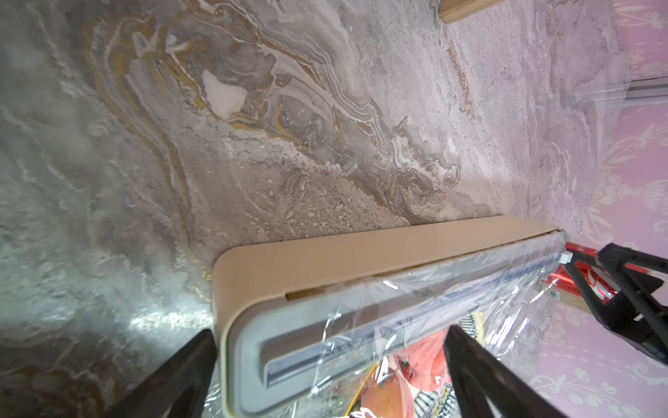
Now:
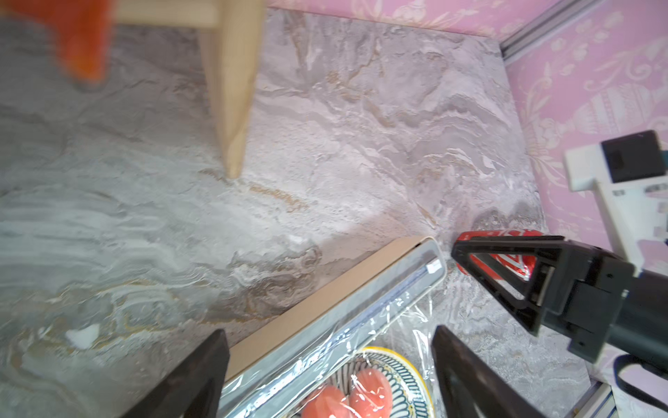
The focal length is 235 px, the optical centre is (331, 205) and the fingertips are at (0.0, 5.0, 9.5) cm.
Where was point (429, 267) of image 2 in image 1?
[563, 256]
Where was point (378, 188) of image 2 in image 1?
[518, 146]
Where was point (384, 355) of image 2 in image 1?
[474, 324]
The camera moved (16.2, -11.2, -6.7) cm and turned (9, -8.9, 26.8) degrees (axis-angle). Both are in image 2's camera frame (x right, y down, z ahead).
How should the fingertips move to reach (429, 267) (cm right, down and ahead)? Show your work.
In image 1: (563, 256)
Lens distortion: small
With the camera's turn undone = (563, 256) rotated by (-9, 8.9, -26.8) degrees = (658, 163)
Shift in x = 658 - 429 = 229 px
Pixels from centre = 658 - 331 = 327 px
Depth = (focal length * move right - pixels from centre * move ahead) / shift = (235 * 16.2 - 327 * (-6.7)) / 229 = (3807 - (-2190.9)) / 229 = 5997.9 / 229 = 26.2 cm
Right of the camera ≈ 11.0 cm
Down from the camera ≈ 6.5 cm
From the fingertips = (right, down, depth) - fingertips = (11.0, 6.5, 26.2) - (0.0, 5.0, 9.5) = (11.0, 1.5, 16.7) cm
If I closed now, would that point be between the fingertips? no
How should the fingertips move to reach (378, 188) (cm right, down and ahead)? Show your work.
In image 1: (518, 146)
Lens distortion: small
With the camera's turn undone = (518, 146) rotated by (-9, 8.9, -26.8) degrees = (527, 86)
Shift in x = 527 - 378 = 149 px
Pixels from centre = 527 - 331 = 196 px
Depth = (focal length * move right - pixels from centre * move ahead) / shift = (235 * 16.2 - 196 * (-6.7)) / 149 = (3807 - (-1313.2)) / 149 = 5120.2 / 149 = 34.4 cm
Right of the camera ≈ 6.8 cm
Down from the camera ≈ -2.3 cm
From the fingertips = (right, down, depth) - fingertips = (6.8, -2.3, 34.4) - (0.0, 5.0, 9.5) = (6.8, -7.3, 24.9) cm
If I closed now, would that point be between the fingertips? no
